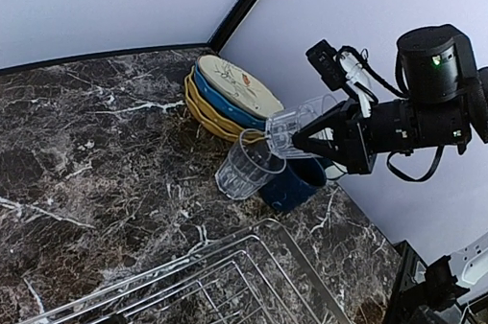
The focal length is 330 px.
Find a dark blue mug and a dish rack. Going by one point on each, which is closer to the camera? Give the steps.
Dark blue mug: pixel (276, 194), depth ≈ 54.1 cm
Dish rack: pixel (239, 312), depth ≈ 39.2 cm
Compare the depths: 39.2 < 54.1
Answer: dish rack
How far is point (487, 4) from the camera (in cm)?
52.2
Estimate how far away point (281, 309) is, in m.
0.433
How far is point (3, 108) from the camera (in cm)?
34.6
